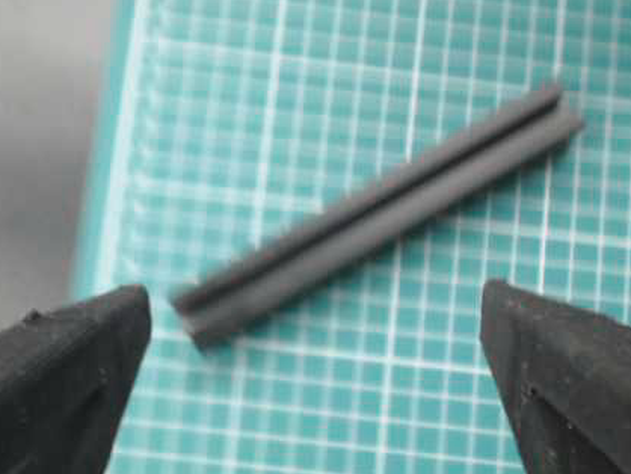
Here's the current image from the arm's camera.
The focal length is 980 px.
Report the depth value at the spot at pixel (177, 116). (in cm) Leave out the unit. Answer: 32.3
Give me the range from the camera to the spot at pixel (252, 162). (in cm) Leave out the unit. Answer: 32.2
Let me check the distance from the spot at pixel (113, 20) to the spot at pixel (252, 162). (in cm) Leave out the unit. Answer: 6.8
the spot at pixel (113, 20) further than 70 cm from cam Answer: No
